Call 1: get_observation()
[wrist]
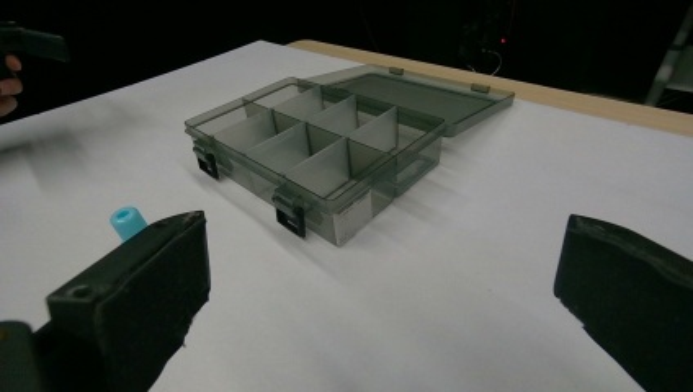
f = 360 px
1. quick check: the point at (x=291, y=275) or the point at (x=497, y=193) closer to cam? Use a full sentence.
Weighing the point at (x=291, y=275) against the point at (x=497, y=193) for camera distance, the nearer is the point at (x=291, y=275).
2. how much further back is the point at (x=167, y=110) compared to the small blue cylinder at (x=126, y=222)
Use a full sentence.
The range offset of the point at (x=167, y=110) beyond the small blue cylinder at (x=126, y=222) is 23.7 cm.
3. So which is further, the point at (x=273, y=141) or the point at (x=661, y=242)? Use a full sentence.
Given the point at (x=273, y=141) and the point at (x=661, y=242), the farther one from the lens is the point at (x=273, y=141).
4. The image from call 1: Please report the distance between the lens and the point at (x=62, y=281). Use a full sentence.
From where the picture was taken, the point at (x=62, y=281) is about 24.7 cm away.
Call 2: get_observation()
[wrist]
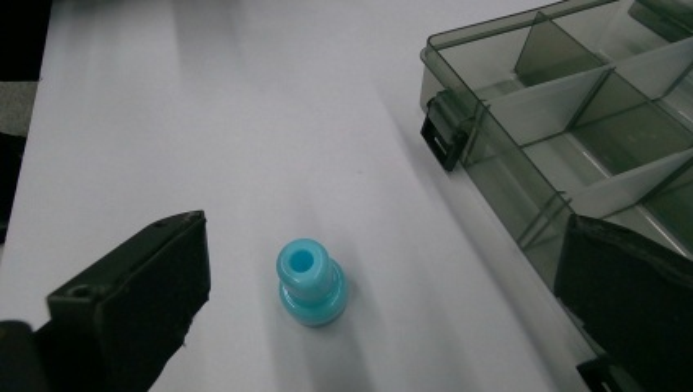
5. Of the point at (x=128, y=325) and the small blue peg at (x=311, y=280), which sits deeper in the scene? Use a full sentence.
Looking at the point at (x=128, y=325) and the small blue peg at (x=311, y=280), the one further back is the small blue peg at (x=311, y=280).
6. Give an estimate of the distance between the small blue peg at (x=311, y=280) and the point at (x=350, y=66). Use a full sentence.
Taking depth into account, the small blue peg at (x=311, y=280) and the point at (x=350, y=66) are 15.8 cm apart.
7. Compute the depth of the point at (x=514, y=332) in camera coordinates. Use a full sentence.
The point at (x=514, y=332) has a depth from the camera of 13.6 cm.
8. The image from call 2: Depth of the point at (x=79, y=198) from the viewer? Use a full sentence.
The camera is separated from the point at (x=79, y=198) by 18.3 cm.
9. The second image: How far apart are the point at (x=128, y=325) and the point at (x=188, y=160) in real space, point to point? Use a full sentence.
From the point at (x=128, y=325) to the point at (x=188, y=160) it is 14.8 cm.
